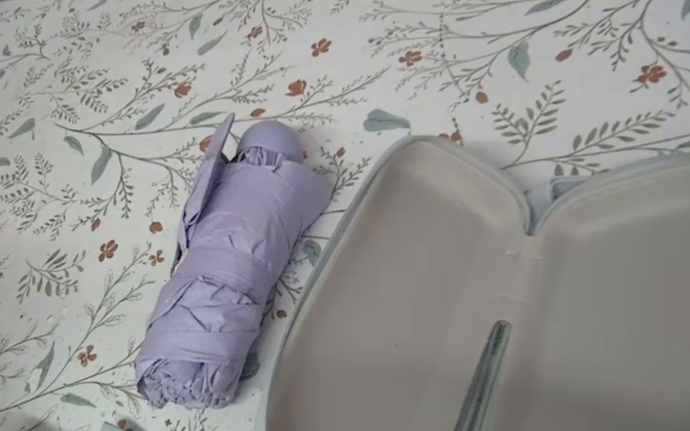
camera to the point at (x=645, y=83) distance pls
[mm] Tell me briefly.
361 mm, roughly.
camera to the point at (x=251, y=273) distance pls
[mm] Tell me briefly.
Close to 301 mm.
At what distance from the camera does the point at (x=322, y=166) appear (mm)? Answer in a sentence.
It's roughly 386 mm from the lens.
Is the point at (x=525, y=260) nearer than 600 mm to the camera or not? Reply YES or NO.
YES
What's the straight distance from the point at (x=645, y=83) over to the point at (x=234, y=382) (mm)? Tell me briefly.
~271 mm
In terms of distance from the camera, does the point at (x=191, y=101) exceed the point at (x=629, y=224)? Reply YES or NO.
YES
Find the distance between the point at (x=234, y=382) and the camera. [mm] Answer in a sentence.
That's 287 mm.
